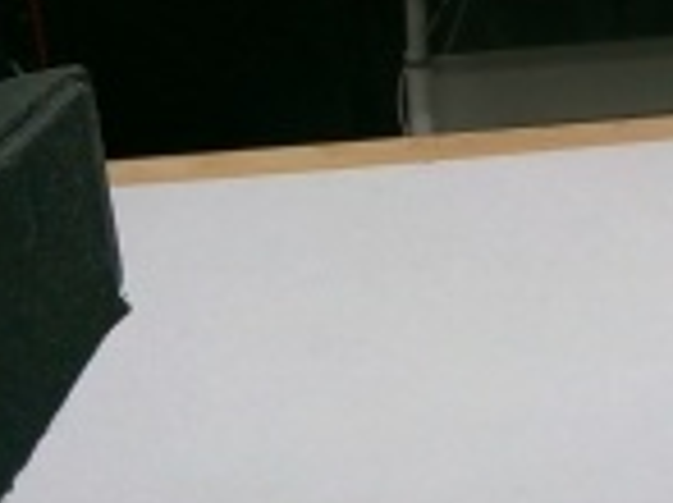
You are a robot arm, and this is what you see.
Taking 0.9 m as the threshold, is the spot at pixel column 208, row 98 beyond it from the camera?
yes
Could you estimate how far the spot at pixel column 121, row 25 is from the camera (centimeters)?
It's roughly 212.0 cm from the lens.
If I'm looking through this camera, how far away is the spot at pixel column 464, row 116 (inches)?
It's 78.9 in away.
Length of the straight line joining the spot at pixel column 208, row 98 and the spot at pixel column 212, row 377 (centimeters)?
They're about 188.2 cm apart.
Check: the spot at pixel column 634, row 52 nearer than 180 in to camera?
yes
